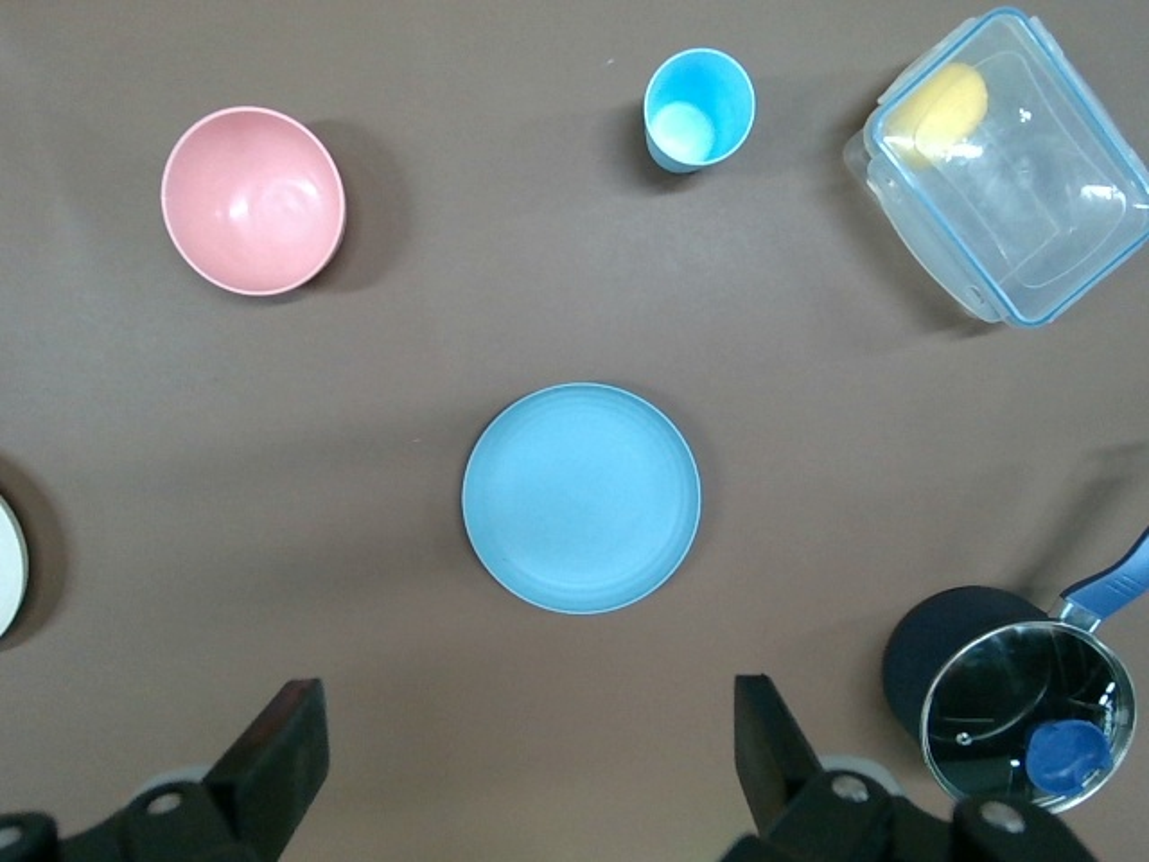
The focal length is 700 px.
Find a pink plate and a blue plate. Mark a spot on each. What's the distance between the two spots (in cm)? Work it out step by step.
Pink plate: pixel (254, 198), depth ≈ 54.5 cm
Blue plate: pixel (580, 485), depth ≈ 59.7 cm
Difference across the image ≈ 34.6 cm
Depth difference = 59.7 − 54.5 = 5.2 cm
Total distance = √(difference across the image² + depth difference²) = √(34.6² + 5.2²) = 35.0 cm
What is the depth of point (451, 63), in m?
0.54
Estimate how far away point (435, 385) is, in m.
0.59
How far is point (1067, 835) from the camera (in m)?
0.09
